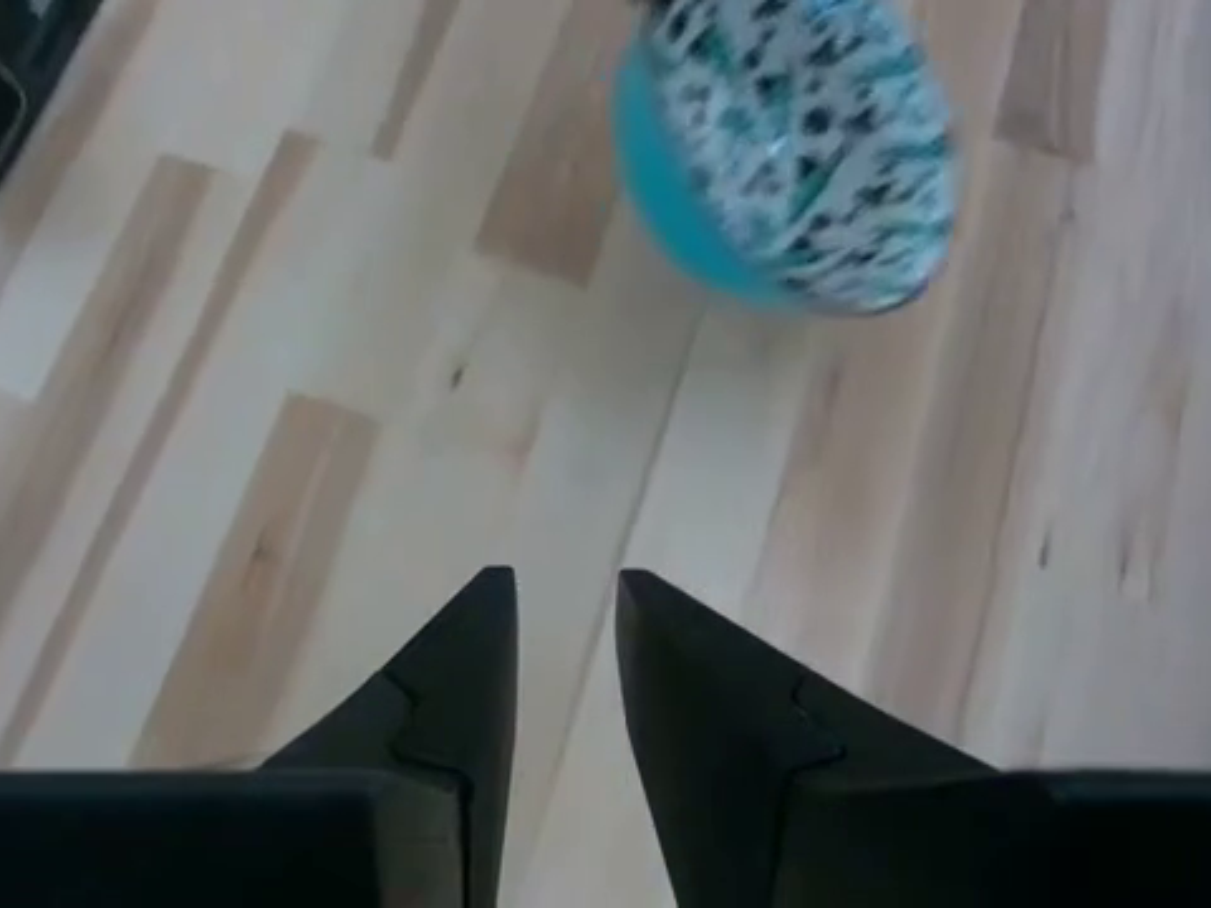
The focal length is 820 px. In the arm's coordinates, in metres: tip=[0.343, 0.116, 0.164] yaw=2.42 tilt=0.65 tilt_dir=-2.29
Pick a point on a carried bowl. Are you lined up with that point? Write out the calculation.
Carried bowl: pixel (788, 139)
Going straight down, the gripper lands at: (520, 660)
Offset right in the picture: about 0.076 m
Offset up in the picture: about 0.144 m
Picture right, in the arm's axes = (cos(yaw), sin(yaw)) = (cos(2.42), sin(2.42)) = (-0.751, 0.661)
Picture up, in the arm's axes = (-sin(yaw), cos(yaw)) = (-0.661, -0.751)
Move = offset right * picture right + offset up * picture up = 0.076 * (-0.751, 0.661) + 0.144 * (-0.661, -0.751) = (-0.152, -0.058) m
New position = tip + move = (0.343, 0.116) + (-0.152, -0.058) = (0.191, 0.058) m
Distance to move = sqrt((-0.152)^2 + (-0.058)^2) = 0.163 m
Lined up (within 0.02 m)? 0.163 >= 0.02, so no
